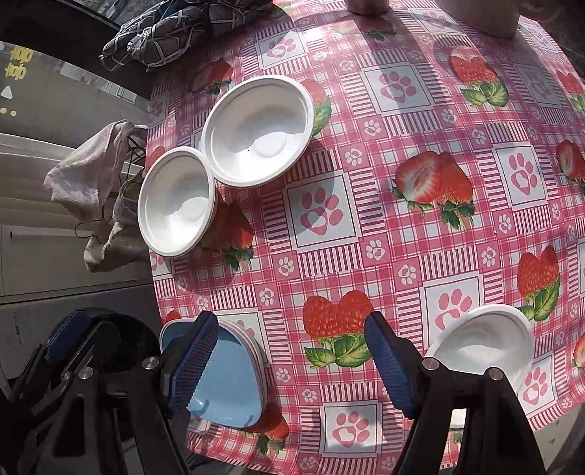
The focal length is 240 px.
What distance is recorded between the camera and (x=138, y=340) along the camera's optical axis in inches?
24.47

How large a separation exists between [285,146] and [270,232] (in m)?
0.092

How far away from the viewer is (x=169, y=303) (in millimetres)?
296

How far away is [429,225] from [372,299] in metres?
0.088

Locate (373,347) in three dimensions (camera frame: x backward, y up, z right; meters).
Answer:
(-0.094, -0.048, 0.036)

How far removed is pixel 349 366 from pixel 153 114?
18.47 inches

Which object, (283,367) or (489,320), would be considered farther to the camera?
(283,367)

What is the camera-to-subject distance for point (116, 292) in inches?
27.59

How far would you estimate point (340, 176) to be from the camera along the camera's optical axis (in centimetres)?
23.0

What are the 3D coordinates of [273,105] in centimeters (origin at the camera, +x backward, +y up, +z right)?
(-24.6, 14.9, -2.1)

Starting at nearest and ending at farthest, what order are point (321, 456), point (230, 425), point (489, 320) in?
point (489, 320) < point (321, 456) < point (230, 425)

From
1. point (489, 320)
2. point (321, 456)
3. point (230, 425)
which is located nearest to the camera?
point (489, 320)

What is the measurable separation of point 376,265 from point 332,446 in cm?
22.5

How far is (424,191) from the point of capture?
0.204 metres

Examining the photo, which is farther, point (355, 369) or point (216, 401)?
point (216, 401)

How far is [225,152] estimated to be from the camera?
0.249m

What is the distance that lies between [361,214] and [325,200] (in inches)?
1.46

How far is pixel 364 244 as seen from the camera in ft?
0.724

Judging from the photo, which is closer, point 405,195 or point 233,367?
point 405,195

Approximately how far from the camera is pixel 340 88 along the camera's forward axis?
0.233m

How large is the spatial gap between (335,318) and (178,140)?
1.022 feet

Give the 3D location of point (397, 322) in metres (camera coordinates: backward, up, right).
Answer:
(-0.207, -0.080, 0.100)

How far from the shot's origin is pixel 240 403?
0.242 m
